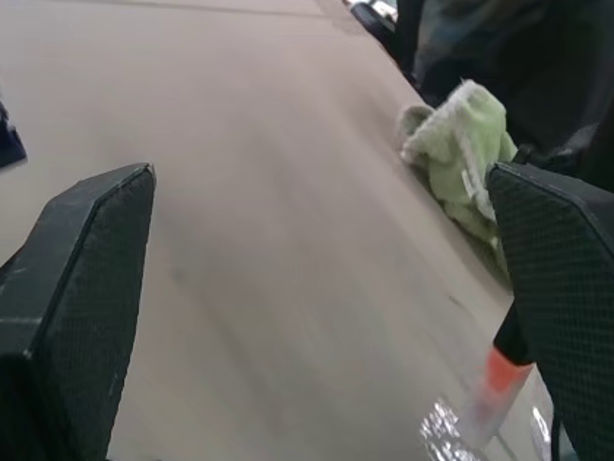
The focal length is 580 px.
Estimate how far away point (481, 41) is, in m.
0.874
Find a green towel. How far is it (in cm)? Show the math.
Position in the image: (456, 139)
Edges: (436, 198), (511, 139)
Apparent size = sqrt((511 - 436)**2 + (198 - 139)**2) = 95 px
True size ~ 8.5 cm
Depth = focal length * true size / apparent size = 580 * 8.5 / 95 = 51.9 cm
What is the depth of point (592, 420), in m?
0.071
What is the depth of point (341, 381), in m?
0.260
